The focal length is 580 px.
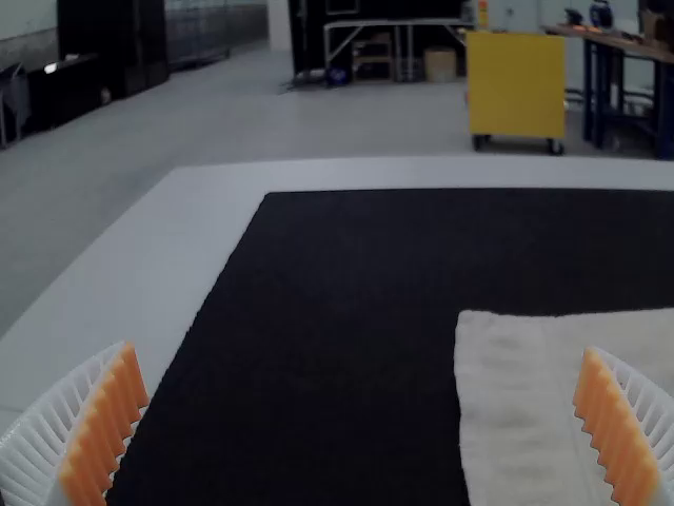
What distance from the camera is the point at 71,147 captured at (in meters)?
5.308

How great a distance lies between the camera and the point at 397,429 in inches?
15.79

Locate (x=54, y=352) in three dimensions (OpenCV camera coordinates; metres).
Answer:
(-0.315, 0.091, 0.508)

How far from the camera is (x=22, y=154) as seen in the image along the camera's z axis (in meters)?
5.402

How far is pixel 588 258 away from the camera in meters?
0.639

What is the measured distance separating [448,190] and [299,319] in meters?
0.416

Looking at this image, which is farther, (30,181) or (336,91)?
(336,91)

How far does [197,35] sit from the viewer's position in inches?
374.20

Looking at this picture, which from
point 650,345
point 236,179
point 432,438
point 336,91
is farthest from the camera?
point 336,91

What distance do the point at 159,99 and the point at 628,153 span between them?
6.133m

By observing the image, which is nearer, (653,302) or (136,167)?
(653,302)

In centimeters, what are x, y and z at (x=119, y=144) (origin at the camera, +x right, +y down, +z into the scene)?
(-235.3, -114.4, 506.9)

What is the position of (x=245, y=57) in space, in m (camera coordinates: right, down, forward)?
(-2.546, -4.470, 11.716)

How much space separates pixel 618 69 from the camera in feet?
16.631

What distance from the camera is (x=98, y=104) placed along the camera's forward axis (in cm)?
735.2

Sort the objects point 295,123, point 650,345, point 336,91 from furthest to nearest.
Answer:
point 336,91 → point 295,123 → point 650,345

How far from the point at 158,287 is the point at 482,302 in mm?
363

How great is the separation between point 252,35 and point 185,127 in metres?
6.693

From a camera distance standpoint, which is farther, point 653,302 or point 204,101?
point 204,101

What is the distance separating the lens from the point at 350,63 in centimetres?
731.4

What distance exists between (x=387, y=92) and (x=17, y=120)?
4.783 m

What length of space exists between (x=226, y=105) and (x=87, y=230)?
11.826 feet

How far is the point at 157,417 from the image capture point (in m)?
0.418
